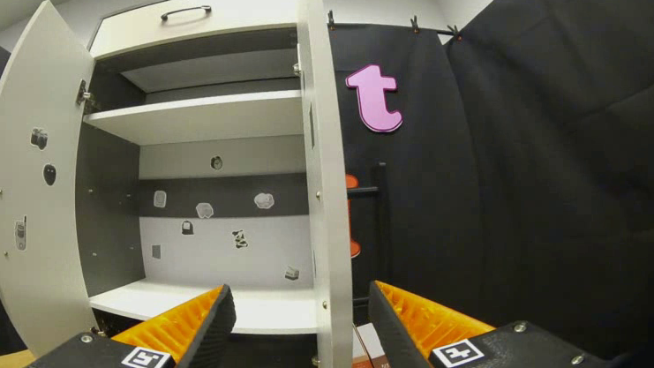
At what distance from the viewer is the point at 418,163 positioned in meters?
0.695

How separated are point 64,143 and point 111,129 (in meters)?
0.114

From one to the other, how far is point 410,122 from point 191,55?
0.554m

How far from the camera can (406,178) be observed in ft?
2.261

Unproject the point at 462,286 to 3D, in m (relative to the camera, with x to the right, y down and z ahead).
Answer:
(0.373, 0.323, 0.667)

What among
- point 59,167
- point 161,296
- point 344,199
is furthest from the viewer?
point 161,296

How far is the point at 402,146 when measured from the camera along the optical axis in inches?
27.42

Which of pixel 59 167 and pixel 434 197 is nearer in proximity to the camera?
pixel 59 167

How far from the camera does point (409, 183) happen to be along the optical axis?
688 mm

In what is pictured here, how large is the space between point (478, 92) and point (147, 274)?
0.973 meters

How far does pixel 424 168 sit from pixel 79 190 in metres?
0.735

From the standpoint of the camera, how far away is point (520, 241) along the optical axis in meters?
0.567

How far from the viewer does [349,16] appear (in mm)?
995

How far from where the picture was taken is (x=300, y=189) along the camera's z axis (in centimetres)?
56.5

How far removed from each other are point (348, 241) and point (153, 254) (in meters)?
0.550

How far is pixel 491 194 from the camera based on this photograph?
0.668 metres

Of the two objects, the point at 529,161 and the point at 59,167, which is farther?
the point at 529,161

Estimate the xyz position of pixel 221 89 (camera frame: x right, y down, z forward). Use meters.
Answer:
(-0.216, -0.221, 0.527)

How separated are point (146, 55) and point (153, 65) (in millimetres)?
52

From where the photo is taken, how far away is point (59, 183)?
0.260m

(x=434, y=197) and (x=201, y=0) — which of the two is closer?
(x=201, y=0)

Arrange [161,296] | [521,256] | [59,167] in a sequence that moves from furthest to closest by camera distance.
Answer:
[521,256], [161,296], [59,167]

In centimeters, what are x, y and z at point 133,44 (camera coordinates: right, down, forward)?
(-29.8, -24.2, 31.2)
